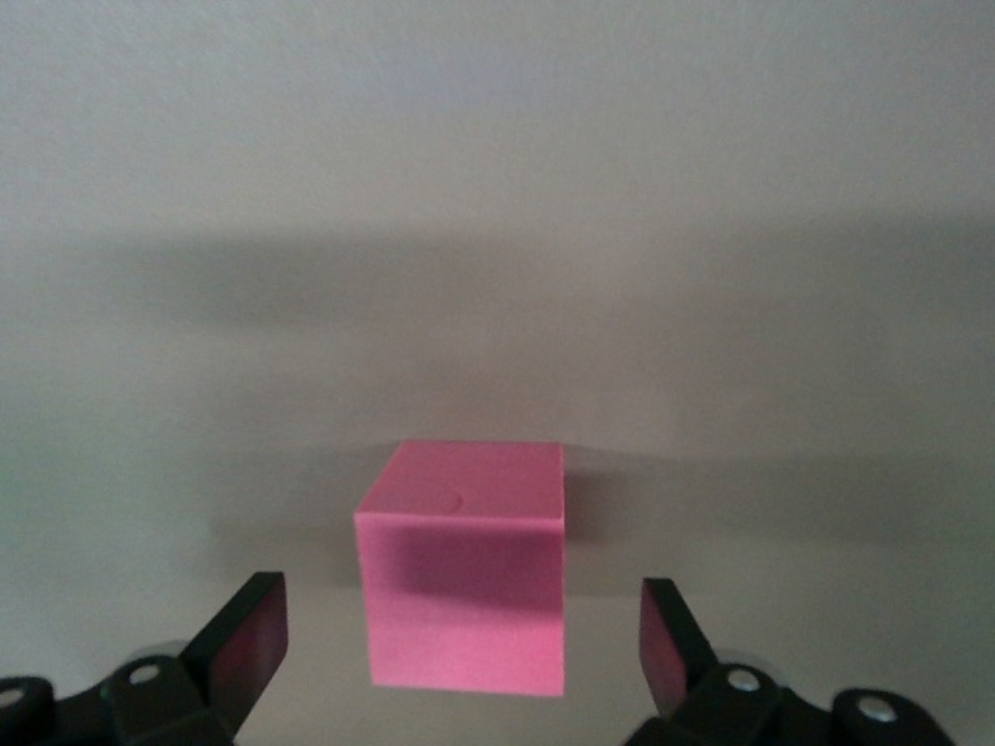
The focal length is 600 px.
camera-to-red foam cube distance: 16.6 cm
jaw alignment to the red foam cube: left by 0.1 cm; up by 0.5 cm
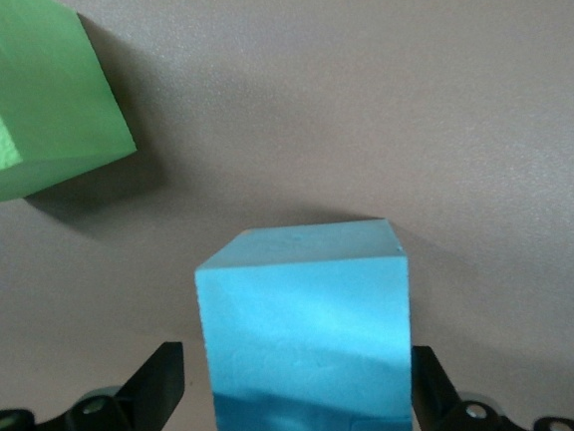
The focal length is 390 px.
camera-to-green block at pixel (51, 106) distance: 12.5 cm
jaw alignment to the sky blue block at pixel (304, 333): right by 0.5 cm; up by 3.4 cm
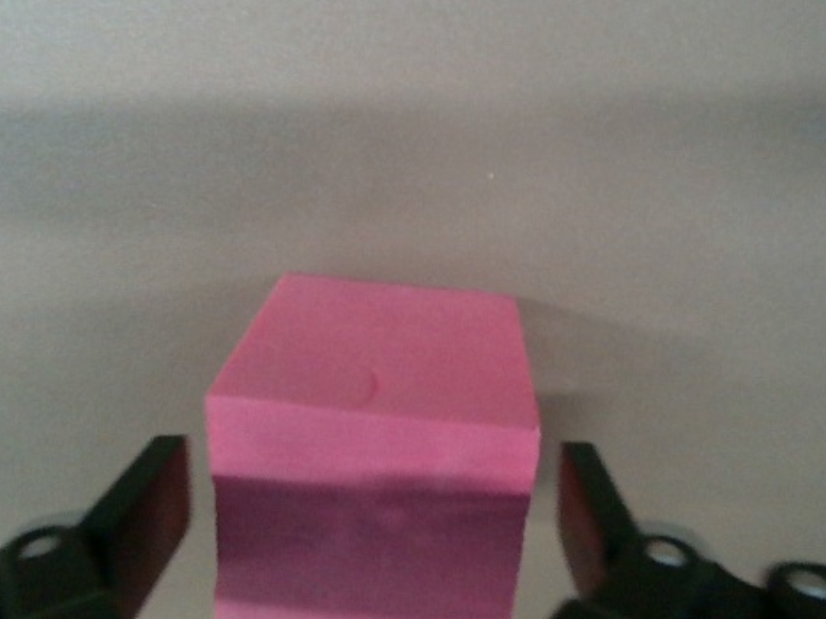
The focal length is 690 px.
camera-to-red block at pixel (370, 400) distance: 12.6 cm
